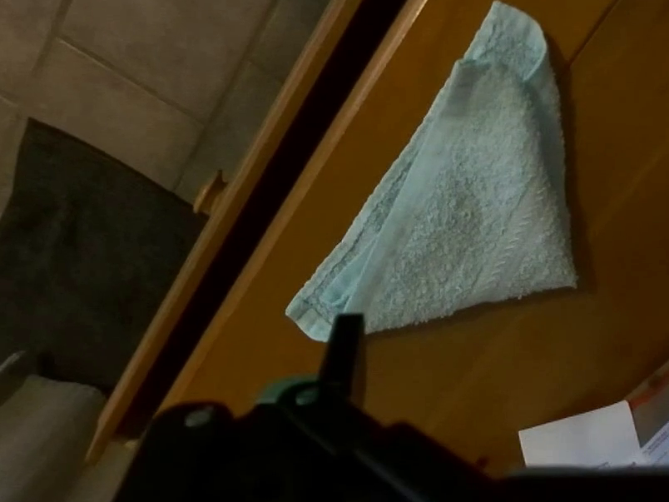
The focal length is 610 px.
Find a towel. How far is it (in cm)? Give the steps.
Position in the image: (455, 242)
Endpoints: (395, 160), (575, 282)
Size in the image = √((575 − 395)² + (282 − 160)²) = 217 px
Real size ≈ 13.7 cm
Depth = focal length × real size / size in the image = 610 × 13.7 / 217 = 38.5 cm
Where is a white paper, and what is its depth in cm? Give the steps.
Position in the image: (584, 440)
Endpoints: (525, 461), (635, 430)
Size in the image = √((635 − 525)² + (461 − 430)²) = 114 px
Real size ≈ 8.1 cm
Depth = focal length × real size / size in the image = 610 × 8.1 / 114 = 43.3 cm
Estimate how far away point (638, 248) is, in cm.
37.8
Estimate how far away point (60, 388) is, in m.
1.40
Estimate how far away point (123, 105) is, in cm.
125.2
